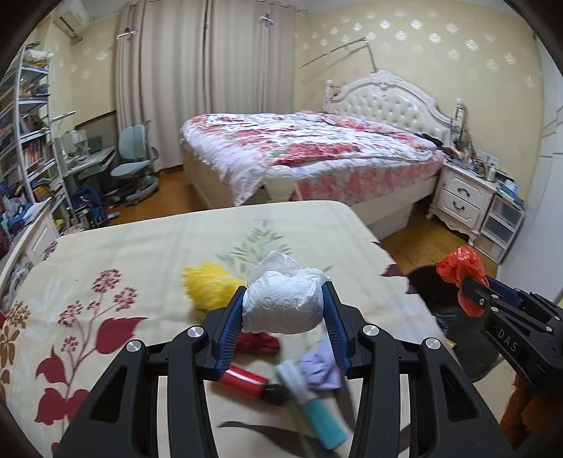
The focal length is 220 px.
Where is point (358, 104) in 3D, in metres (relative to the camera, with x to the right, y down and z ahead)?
(0.935, -1.648, 2.202)

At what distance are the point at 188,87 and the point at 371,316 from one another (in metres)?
2.956

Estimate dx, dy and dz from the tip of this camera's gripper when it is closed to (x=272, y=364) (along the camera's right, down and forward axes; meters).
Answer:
(-0.009, 0.087, 0.050)

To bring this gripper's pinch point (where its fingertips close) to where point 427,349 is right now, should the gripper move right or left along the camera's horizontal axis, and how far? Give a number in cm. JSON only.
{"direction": "right", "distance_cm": 5.1}

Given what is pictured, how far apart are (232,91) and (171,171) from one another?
135.8 cm

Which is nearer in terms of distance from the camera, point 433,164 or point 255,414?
point 255,414

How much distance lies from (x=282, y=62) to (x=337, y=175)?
291.1 cm

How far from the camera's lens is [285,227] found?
36.9 centimetres

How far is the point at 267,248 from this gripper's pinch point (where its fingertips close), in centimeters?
19.4

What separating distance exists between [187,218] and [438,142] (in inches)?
81.86

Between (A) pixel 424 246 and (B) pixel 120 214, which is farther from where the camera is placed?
(B) pixel 120 214

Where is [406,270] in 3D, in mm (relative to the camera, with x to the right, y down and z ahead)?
(763, 208, 1167)

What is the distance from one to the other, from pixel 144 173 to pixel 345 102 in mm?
2651

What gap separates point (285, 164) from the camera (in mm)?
694

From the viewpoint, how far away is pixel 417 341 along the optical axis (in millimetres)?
195

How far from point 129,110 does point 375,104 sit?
115.21 inches

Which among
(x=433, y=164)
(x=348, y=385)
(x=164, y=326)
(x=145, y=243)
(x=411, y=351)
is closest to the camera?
(x=411, y=351)

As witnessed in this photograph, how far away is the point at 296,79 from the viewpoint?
108.42 inches

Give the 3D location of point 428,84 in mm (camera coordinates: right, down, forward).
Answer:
(1514, -1584, 1429)

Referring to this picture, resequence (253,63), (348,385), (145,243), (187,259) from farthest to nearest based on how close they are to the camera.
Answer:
(253,63) → (145,243) → (187,259) → (348,385)

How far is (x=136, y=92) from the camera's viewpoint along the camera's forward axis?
66.35 inches

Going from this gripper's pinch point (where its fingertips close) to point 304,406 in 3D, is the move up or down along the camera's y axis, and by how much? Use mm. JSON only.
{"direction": "down", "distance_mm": 107}

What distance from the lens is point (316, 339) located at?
0.670 ft

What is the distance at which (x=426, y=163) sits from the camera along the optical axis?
3.918ft

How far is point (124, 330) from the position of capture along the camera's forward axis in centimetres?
18.9

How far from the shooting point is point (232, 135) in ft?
3.606

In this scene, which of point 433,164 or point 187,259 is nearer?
point 187,259
